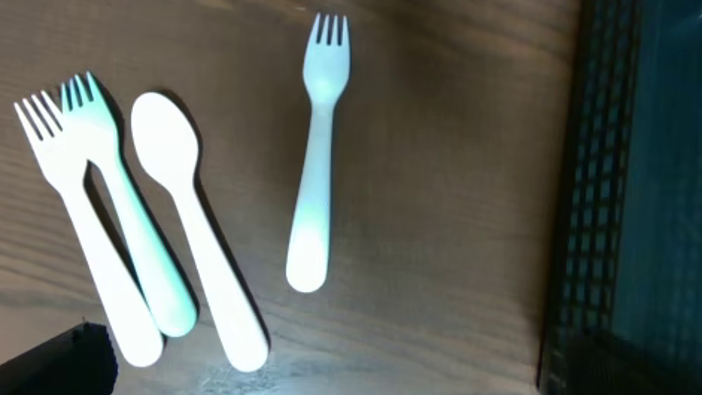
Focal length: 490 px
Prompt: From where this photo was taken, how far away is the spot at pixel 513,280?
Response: 10.8 inches.

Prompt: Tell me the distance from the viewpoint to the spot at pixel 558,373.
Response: 9.9 inches.

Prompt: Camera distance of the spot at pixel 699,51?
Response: 11.5 inches.

